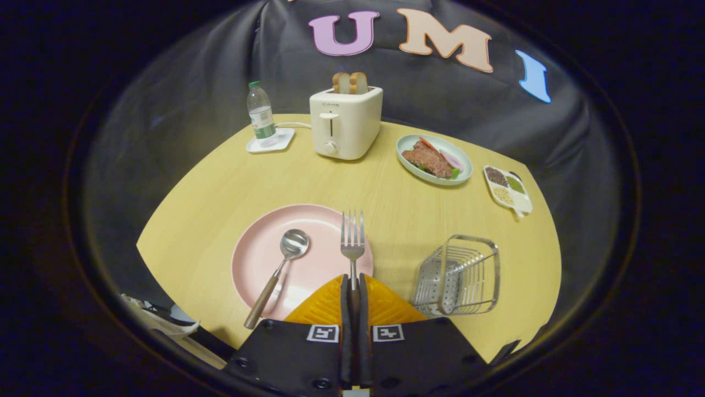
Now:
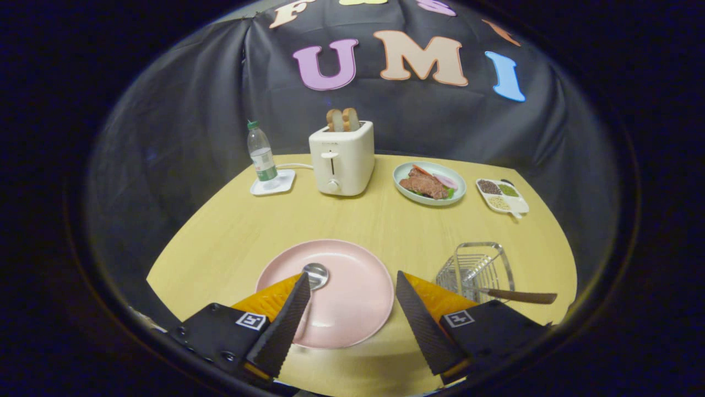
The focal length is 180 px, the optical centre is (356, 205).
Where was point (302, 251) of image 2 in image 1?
[287, 215]
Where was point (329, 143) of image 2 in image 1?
[330, 104]
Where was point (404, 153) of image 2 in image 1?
[413, 125]
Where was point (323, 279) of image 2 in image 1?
[302, 248]
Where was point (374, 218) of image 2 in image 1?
[368, 188]
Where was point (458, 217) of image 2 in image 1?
[458, 201]
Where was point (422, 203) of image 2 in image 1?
[423, 179]
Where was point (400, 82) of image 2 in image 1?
[420, 57]
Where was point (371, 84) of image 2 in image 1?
[388, 54]
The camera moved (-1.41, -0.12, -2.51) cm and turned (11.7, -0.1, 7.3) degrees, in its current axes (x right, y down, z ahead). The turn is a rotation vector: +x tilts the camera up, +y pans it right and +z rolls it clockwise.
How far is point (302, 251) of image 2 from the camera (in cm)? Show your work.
Same point in image 1: (287, 215)
Lens distortion: too large to triangulate
Depth by eye ≈ 29.4 cm
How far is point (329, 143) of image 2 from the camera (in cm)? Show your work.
Same point in image 1: (330, 104)
Lens distortion: too large to triangulate
Depth by eye ≈ 35.4 cm
